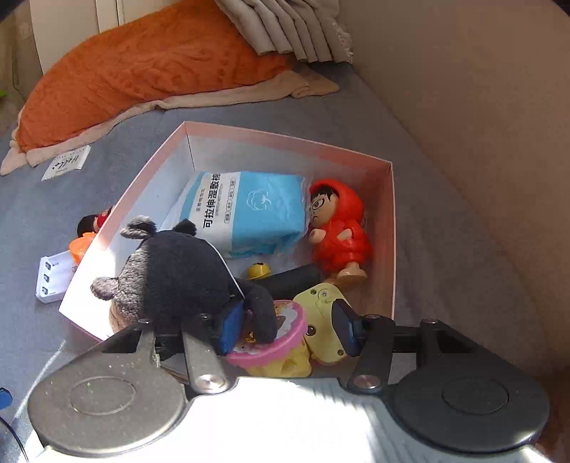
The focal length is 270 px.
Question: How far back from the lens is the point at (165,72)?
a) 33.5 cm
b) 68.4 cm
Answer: a

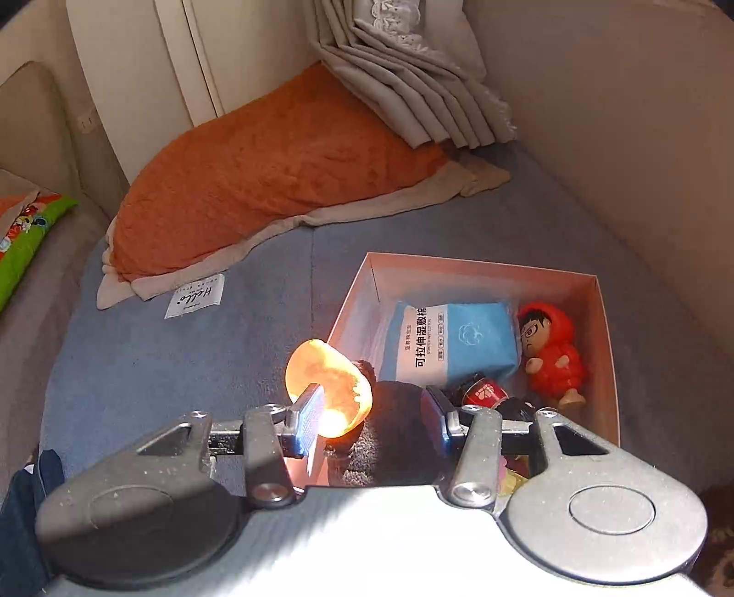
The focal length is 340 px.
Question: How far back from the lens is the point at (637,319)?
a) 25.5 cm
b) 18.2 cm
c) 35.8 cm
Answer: a

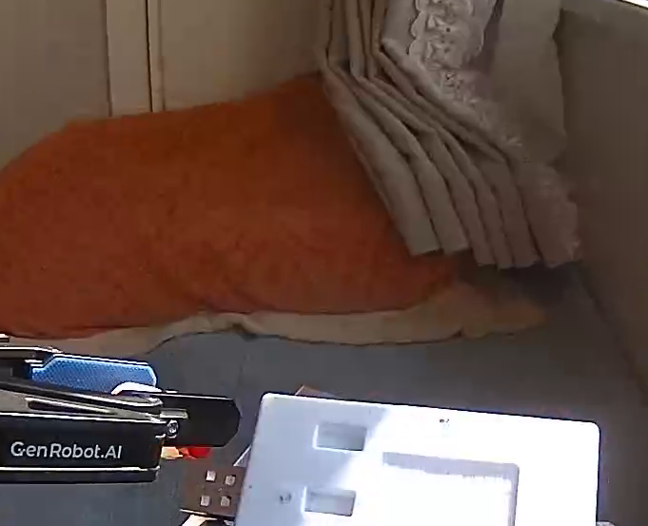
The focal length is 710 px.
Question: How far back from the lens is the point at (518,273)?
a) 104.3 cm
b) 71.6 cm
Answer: b

